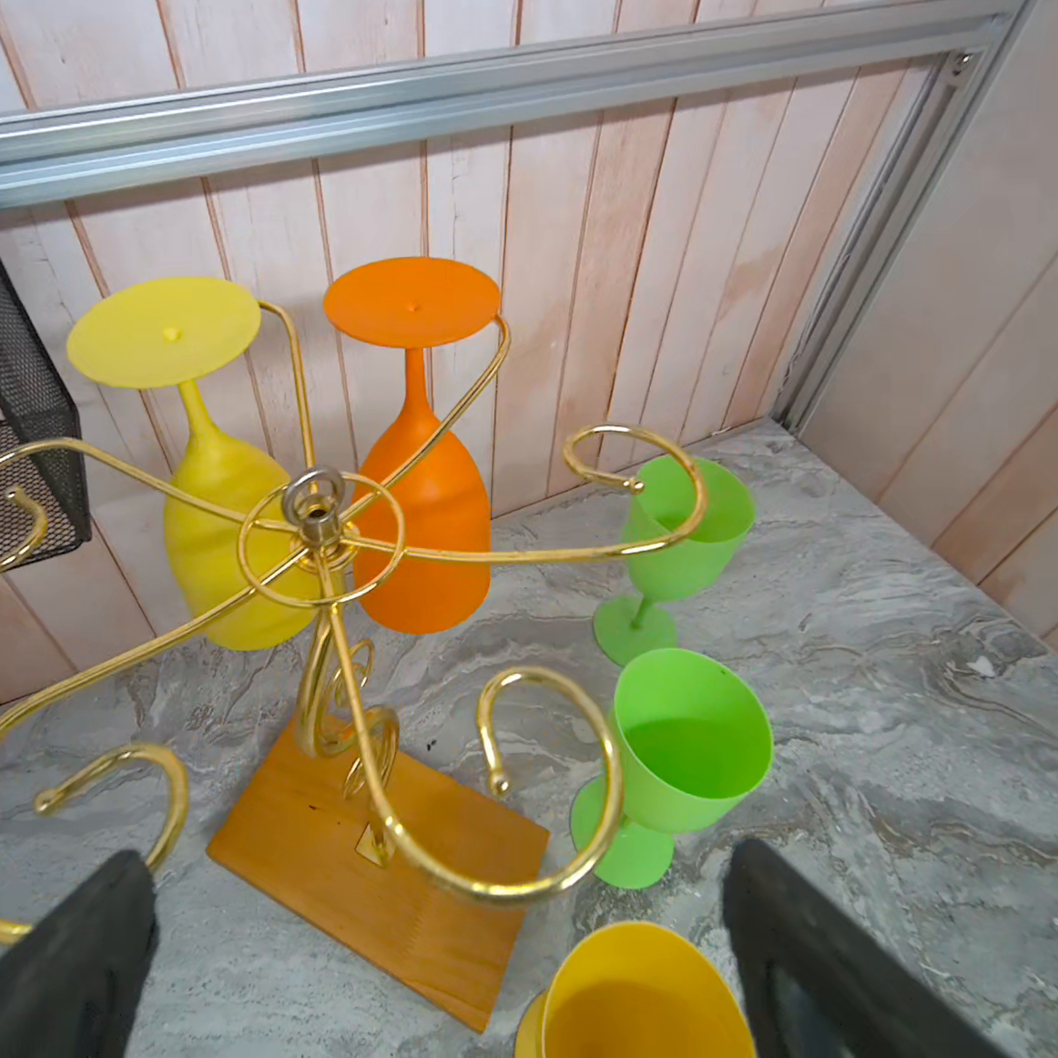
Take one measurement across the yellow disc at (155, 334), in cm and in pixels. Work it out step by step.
Actual size ≈ 7.3 cm
Endpoints: (70, 359), (257, 306)
Apparent size = √((257 - 70)² + (359 - 306)²) = 194 px
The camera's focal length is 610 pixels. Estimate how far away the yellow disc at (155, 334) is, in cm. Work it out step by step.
Depth = focal length × actual size / apparent size = 610 × 7.3 / 194 = 23.0 cm
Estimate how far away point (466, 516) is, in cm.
29.3
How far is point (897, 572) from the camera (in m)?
0.588
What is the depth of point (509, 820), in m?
0.427
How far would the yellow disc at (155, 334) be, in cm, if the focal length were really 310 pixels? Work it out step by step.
Depth = focal length × actual size / apparent size = 310 × 7.3 / 194 = 11.7 cm
